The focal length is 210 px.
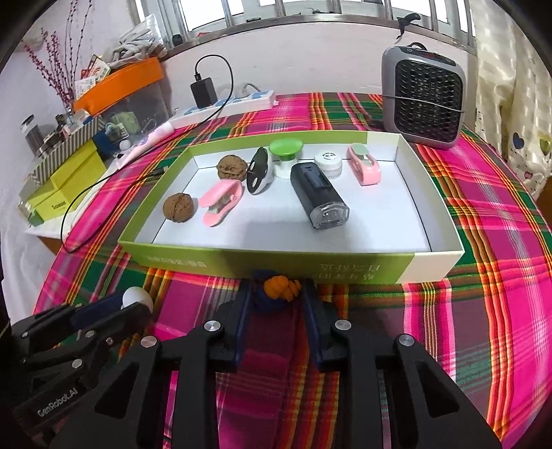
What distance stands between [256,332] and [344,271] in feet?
0.205

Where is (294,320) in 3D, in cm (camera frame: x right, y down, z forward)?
(1.2, 5.3, 11.8)

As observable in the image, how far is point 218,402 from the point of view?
89 millimetres

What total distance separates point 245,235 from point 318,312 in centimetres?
9.4

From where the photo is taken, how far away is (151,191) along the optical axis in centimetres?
17.2

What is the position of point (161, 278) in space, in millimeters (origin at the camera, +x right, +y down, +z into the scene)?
(-92, 38, 152)

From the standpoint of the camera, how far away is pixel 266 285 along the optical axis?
114mm

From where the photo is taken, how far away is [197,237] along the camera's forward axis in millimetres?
173

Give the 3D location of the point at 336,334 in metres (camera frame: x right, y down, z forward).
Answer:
(0.024, 0.040, 0.074)

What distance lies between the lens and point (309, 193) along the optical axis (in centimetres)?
15.6

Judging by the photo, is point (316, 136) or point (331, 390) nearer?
point (331, 390)

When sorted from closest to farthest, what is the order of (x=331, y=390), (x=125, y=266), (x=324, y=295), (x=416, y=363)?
(x=416, y=363) < (x=331, y=390) < (x=324, y=295) < (x=125, y=266)

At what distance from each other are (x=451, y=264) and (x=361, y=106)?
359 millimetres

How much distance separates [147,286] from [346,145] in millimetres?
228

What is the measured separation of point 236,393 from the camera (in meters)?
0.093

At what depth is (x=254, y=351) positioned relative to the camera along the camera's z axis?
0.109 meters

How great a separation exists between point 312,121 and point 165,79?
1.707 ft

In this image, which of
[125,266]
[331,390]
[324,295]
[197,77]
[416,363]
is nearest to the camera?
[416,363]

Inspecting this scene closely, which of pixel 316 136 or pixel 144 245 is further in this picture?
pixel 316 136

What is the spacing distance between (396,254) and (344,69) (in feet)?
1.760

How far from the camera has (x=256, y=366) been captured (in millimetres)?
103

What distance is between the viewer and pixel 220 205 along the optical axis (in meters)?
0.174

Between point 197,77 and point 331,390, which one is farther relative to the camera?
point 197,77
